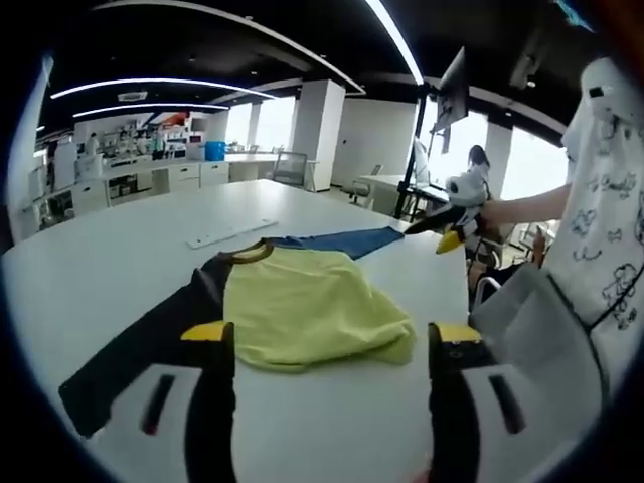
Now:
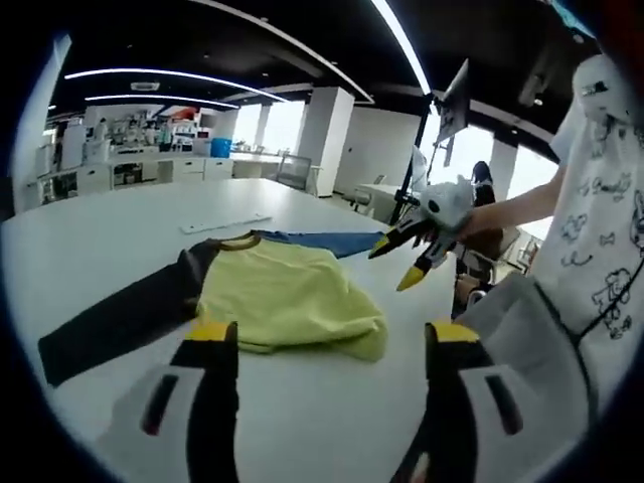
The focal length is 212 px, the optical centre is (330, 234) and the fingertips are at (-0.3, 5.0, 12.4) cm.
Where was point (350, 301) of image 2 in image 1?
[375, 305]
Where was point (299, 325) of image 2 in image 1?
[331, 338]
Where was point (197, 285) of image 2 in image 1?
[217, 306]
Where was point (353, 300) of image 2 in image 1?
[377, 304]
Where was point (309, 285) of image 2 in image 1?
[331, 293]
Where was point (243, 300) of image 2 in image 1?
[266, 316]
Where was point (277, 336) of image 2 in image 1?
[309, 353]
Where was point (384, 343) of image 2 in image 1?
[412, 347]
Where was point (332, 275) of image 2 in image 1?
[352, 279]
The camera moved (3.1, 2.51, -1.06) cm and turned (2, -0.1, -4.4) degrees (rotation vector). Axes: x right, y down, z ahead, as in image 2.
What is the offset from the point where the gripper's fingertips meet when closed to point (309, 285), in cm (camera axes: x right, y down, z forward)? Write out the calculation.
Match in image 1: (331, 293)
Lens distortion: small
Without the rotation = (331, 293) rotated by (-2, 0.1, 4.4) degrees = (327, 301)
Disparity in x = 327 - 309 = 18 px
Pixels from centre = 327 - 330 = -3 px
Depth = (focal length * move right - pixels from centre * move ahead) / disparity = (212 * 3.1 - (-3) * (-1.06)) / 18 = (657.2 - 3.18) / 18 = 654.02 / 18 = 36.3 cm
Right of the camera = (x - centre x) * depth / focal length = (309 - 330) * 36.3 / 212 = -3.6 cm
Down from the camera = (y - centre y) * depth / focal length = (285 - 234) * 36.3 / 212 = 8.7 cm
Offset = (right, down, depth) - fingertips = (-3.6, 8.7, 36.3) - (-0.3, 5.0, 12.4) = (-3.3, 3.7, 23.9) cm
Would the fingertips close on that exact spot? no
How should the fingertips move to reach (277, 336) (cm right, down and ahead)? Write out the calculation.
Match in image 1: (309, 353)
Lens distortion: too large to triangulate
Estimated depth ~ 24.5 cm
Right of the camera ~ -6.9 cm
Down from the camera ~ 13.1 cm
Offset = (right, down, depth) - fingertips = (-6.9, 13.1, 24.5) - (-0.3, 5.0, 12.4) = (-6.6, 8.1, 12.1) cm
Would the fingertips close on that exact spot? no
